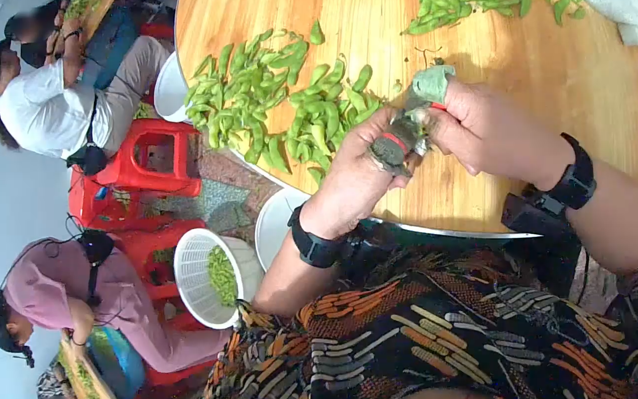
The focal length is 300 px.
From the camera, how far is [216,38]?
44.0cm

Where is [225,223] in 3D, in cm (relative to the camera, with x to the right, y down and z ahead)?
(-45.1, 10.9, 139.6)

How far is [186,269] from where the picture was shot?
4.119 ft

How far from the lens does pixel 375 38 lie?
32.5 cm

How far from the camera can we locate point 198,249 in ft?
4.183

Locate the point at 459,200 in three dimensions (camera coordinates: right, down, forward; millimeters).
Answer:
(144, 1, 290)

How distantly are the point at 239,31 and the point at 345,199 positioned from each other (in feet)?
1.134

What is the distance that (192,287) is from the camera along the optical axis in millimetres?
1245

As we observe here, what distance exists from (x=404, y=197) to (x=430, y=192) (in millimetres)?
29

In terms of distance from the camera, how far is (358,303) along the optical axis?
232mm

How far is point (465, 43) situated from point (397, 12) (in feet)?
0.307

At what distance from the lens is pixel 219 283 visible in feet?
4.335

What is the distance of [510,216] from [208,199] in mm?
1412

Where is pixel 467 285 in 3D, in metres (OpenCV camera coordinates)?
(0.124, 0.075, 0.230)

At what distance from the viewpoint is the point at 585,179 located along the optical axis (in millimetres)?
170

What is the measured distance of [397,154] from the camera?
0.231m
